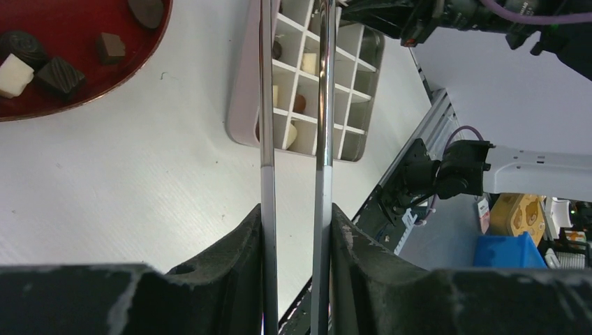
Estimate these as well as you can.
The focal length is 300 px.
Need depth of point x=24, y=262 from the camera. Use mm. Approx. 226mm.
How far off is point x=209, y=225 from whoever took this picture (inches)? Approx. 12.7in.
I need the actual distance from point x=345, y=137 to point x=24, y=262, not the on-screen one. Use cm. Approx. 34.5cm.
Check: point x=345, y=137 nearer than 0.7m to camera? Yes.
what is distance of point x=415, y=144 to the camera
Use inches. Approx. 24.2in.
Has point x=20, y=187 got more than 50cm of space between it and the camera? No.
